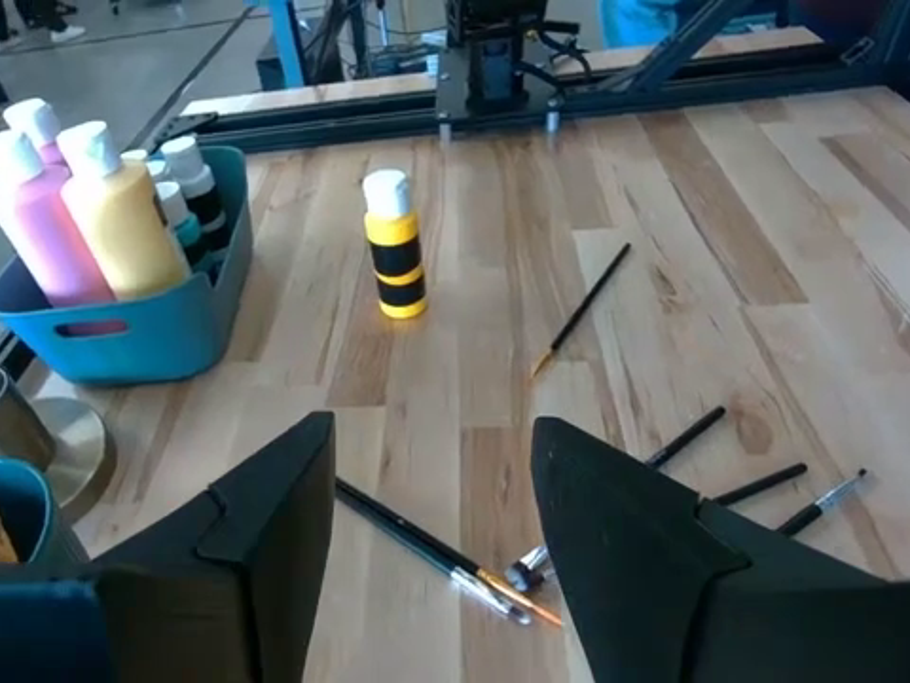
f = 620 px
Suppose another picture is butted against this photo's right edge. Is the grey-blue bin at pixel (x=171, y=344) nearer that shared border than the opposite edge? No.
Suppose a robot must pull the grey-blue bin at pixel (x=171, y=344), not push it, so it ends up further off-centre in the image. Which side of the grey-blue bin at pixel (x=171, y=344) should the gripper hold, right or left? Left.
